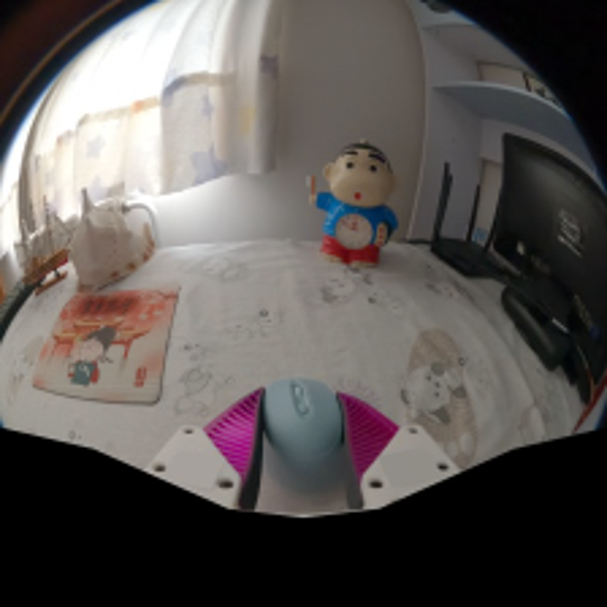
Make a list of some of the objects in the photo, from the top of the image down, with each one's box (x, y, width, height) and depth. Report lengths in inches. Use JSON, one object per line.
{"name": "cartoon boy figurine clock", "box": [309, 141, 89, 125], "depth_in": 14.4}
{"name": "black router", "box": [431, 163, 73, 119], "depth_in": 17.6}

